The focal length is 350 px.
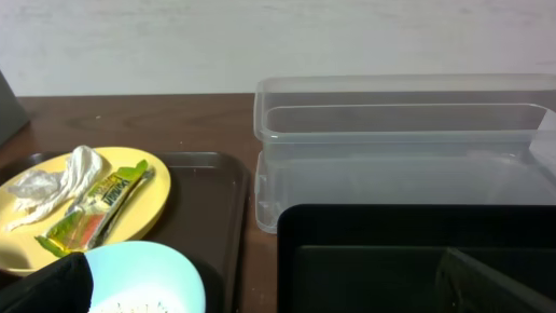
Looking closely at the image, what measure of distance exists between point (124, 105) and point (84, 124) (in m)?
0.076

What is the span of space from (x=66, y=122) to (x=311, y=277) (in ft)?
1.485

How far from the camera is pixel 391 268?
0.956 feet

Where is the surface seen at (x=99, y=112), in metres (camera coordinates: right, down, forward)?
(-0.287, -0.070, 0.544)

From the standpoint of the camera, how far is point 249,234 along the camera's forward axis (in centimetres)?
32.6

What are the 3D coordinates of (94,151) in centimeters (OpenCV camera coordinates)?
(-20.9, -0.6, 38.5)

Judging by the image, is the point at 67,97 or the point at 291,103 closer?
the point at 291,103

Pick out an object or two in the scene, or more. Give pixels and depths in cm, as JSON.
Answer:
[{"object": "blue bowl", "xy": [153, 274], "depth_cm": 25.0}]

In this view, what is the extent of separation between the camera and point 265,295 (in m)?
0.272

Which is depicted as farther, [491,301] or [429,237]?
[429,237]

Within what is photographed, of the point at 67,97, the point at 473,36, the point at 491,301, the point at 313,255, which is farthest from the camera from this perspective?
the point at 67,97

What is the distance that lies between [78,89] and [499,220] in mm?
640

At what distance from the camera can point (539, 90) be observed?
36.9 cm

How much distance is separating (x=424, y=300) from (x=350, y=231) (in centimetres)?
7.5

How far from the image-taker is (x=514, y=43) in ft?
1.839

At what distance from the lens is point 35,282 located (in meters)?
0.072

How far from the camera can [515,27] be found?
54.8cm

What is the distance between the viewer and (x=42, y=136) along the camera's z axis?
482 mm
